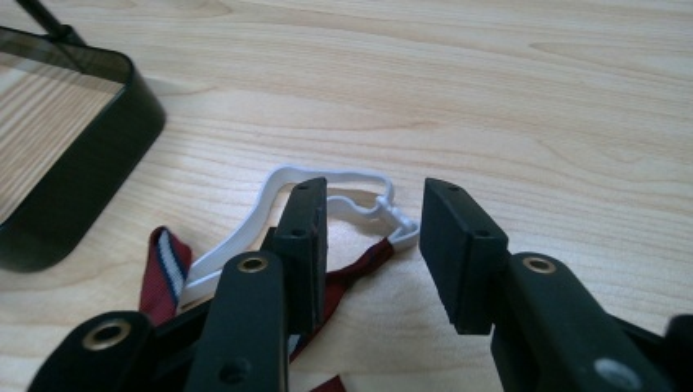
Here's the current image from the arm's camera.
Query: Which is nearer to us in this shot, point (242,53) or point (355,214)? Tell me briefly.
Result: That would be point (355,214).
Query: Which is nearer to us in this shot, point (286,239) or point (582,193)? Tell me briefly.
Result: That would be point (286,239).
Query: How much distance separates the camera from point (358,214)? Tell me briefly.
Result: Close to 14 cm.
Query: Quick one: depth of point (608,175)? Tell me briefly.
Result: It's 14 cm away.
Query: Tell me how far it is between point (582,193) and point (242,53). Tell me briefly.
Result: 18 cm
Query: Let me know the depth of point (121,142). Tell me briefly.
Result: Roughly 15 cm.
